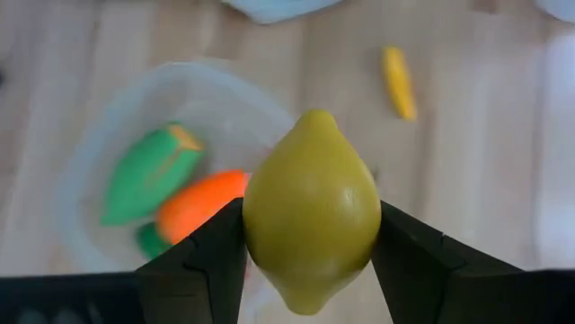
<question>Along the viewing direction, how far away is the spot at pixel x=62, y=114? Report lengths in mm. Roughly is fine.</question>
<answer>251 mm</answer>
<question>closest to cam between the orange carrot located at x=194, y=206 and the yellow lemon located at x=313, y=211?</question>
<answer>The yellow lemon</answer>
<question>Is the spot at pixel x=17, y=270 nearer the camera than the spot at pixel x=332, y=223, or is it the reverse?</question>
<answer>The spot at pixel x=332, y=223</answer>
